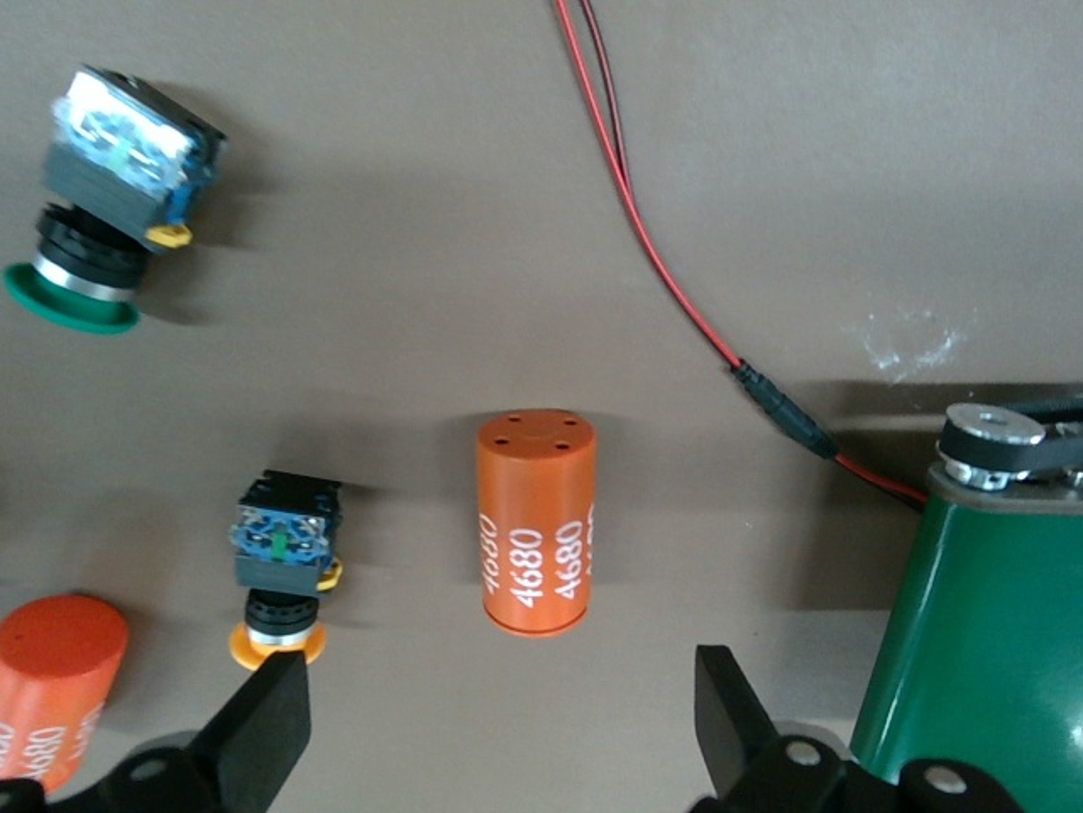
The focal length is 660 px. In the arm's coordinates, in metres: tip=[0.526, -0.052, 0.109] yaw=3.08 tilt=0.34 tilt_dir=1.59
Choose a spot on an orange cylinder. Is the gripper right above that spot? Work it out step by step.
Orange cylinder: pixel (540, 527)
Going straight down, the gripper lands at: (511, 499)
Offset right in the picture ≈ 0.011 m
Offset up in the picture ≈ -0.011 m
Picture right, in the arm's axes = (cos(yaw), sin(yaw)) = (cos(3.08), sin(3.08)) = (-0.998, 0.062)
Picture up, in the arm's axes = (-sin(yaw), cos(yaw)) = (-0.062, -0.998)
Move = offset right · picture right + offset up · picture up = 0.011 · (-0.998, 0.062) + (-0.011) · (-0.062, -0.998) = (-0.010, 0.012) m
Target = tip + move = (0.526, -0.052) + (-0.010, 0.012) = (0.516, -0.040) m
Length of the move = √((-0.010)² + 0.012²) = 0.016 m
Lined up (within 0.02 m)? 0.016 < 0.02, so yes
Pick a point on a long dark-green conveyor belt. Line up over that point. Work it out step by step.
Long dark-green conveyor belt: pixel (984, 644)
Going straight down, the gripper lands at: (511, 499)
Offset right in the picture ≈ 0.171 m
Offset up in the picture ≈ -0.054 m
Picture right, in the arm's axes = (cos(yaw), sin(yaw)) = (cos(3.08), sin(3.08)) = (-0.998, 0.062)
Picture up, in the arm's axes = (-sin(yaw), cos(yaw)) = (-0.062, -0.998)
Move = offset right · picture right + offset up · picture up = 0.171 · (-0.998, 0.062) + (-0.054) · (-0.062, -0.998) = (-0.167, 0.064) m
Target = tip + move = (0.526, -0.052) + (-0.167, 0.064) = (0.359, 0.012) m
Length of the move = √((-0.167)² + 0.064²) = 0.179 m
Lined up to begin with (within 0.02 m)? 0.179 ≥ 0.02, so no
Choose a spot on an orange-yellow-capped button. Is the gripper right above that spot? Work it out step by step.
Orange-yellow-capped button: pixel (285, 559)
Going straight down, the gripper lands at: (511, 499)
Offset right in the picture ≈ -0.090 m
Offset up in the picture ≈ -0.033 m
Picture right, in the arm's axes = (cos(yaw), sin(yaw)) = (cos(3.08), sin(3.08)) = (-0.998, 0.062)
Picture up, in the arm's axes = (-sin(yaw), cos(yaw)) = (-0.062, -0.998)
Move = offset right · picture right + offset up · picture up = -0.090 · (-0.998, 0.062) + (-0.033) · (-0.062, -0.998) = (0.092, 0.027) m
Target = tip + move = (0.526, -0.052) + (0.092, 0.027) = (0.618, -0.025) m
Length of the move = √(0.092² + 0.027²) = 0.096 m
Lined up (within 0.02 m)? 0.096 ≥ 0.02, so no
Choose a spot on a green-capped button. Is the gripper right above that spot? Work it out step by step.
Green-capped button: pixel (105, 204)
Going straight down, the gripper lands at: (511, 499)
Offset right in the picture ≈ -0.123 m
Offset up in the picture ≈ 0.103 m
Picture right, in the arm's axes = (cos(yaw), sin(yaw)) = (cos(3.08), sin(3.08)) = (-0.998, 0.062)
Picture up, in the arm's axes = (-sin(yaw), cos(yaw)) = (-0.062, -0.998)
Move = offset right · picture right + offset up · picture up = -0.123 · (-0.998, 0.062) + 0.103 · (-0.062, -0.998) = (0.116, -0.110) m
Target = tip + move = (0.526, -0.052) + (0.116, -0.110) = (0.642, -0.162) m
Length of the move = √(0.116² + (-0.110)²) = 0.160 m
Lined up (within 0.02 m)? 0.160 ≥ 0.02, so no
